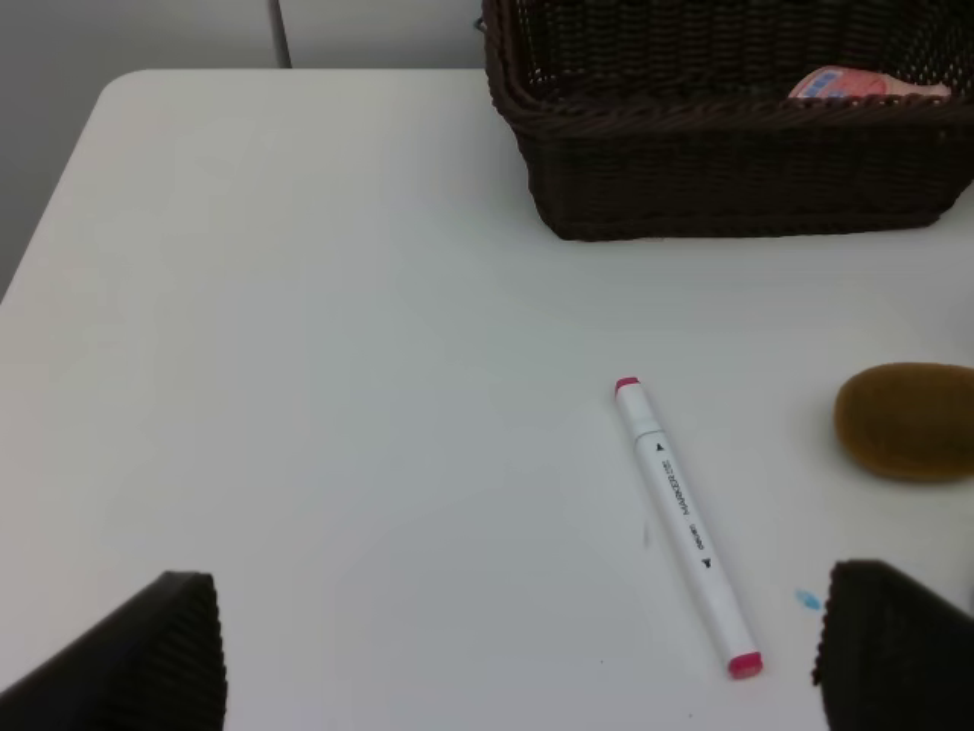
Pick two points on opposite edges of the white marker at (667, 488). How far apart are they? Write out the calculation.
Real span ≈ 15.4 cm
Endpoints: (621, 379), (749, 677)
Span in the image = sqrt((749 - 621)^2 + (677 - 379)^2) = 324 px
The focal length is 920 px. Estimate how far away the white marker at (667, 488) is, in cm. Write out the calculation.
Distance = focal length * real span / span in the image = 920 * 15.4 / 324 = 43.7 cm
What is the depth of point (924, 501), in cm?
42.9
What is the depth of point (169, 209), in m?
0.576
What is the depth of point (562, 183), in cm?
51.0
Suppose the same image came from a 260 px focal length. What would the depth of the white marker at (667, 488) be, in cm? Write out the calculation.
Distance = focal length * real span / span in the image = 260 * 15.4 / 324 = 12.4 cm
